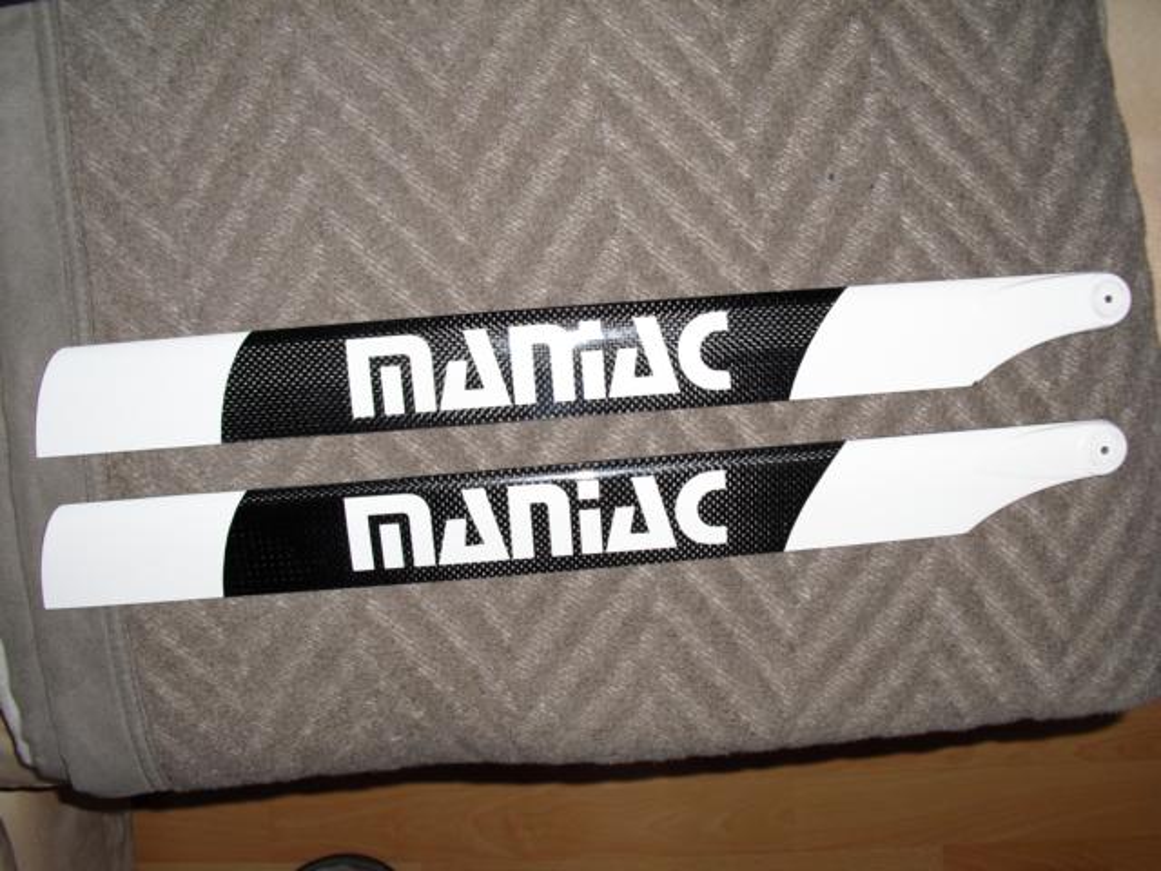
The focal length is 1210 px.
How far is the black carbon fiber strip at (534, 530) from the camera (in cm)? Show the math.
Opposite edges: (224, 547), (807, 498)
True span ~ 32.1 cm
Span in the image = sqrt((807 - 224)**2 + (547 - 498)**2) = 585 px
Depth = focal length * true span / span in the image = 1210 * 32.1 / 585 = 66.4 cm
